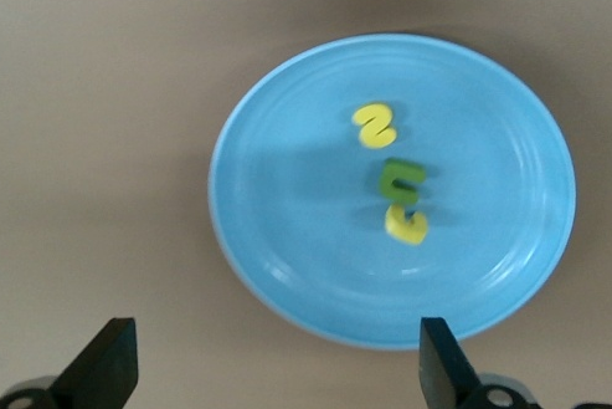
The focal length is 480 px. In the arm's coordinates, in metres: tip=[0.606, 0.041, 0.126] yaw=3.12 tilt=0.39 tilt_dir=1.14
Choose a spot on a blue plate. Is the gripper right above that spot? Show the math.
Blue plate: pixel (299, 205)
Spot straight below the gripper: (325, 163)
Error right in the image ≈ -0.015 m
Error up in the image ≈ -0.027 m
Image right, in the arm's axes = (cos(yaw), sin(yaw)) = (cos(3.12), sin(3.12)) = (-1.000, 0.022)
Image up, in the arm's axes = (-sin(yaw), cos(yaw)) = (-0.022, -1.000)
Move = error right · image right + error up · image up = -0.015 · (-1.000, 0.022) + (-0.027) · (-0.022, -1.000) = (0.016, 0.027) m
Target = tip + move = (0.606, 0.041) + (0.016, 0.027) = (0.622, 0.068) m
Length of the move = √(0.016² + 0.027²) = 0.031 m
Lined up (within 0.02 m)? 0.031 ≥ 0.02, so no
